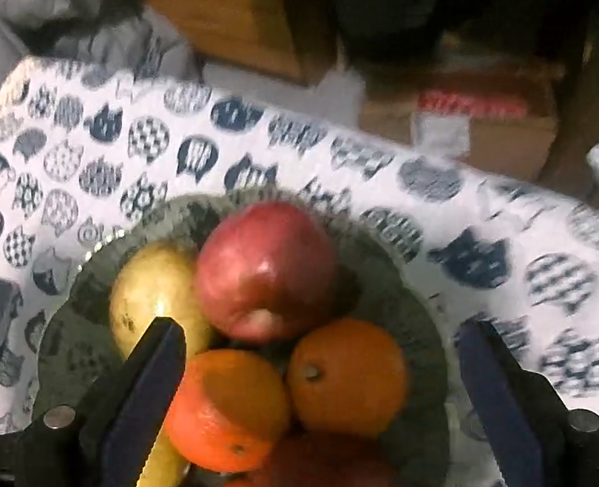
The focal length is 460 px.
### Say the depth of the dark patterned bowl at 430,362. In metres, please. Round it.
0.20 m

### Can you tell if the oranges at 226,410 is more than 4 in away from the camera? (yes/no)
Yes

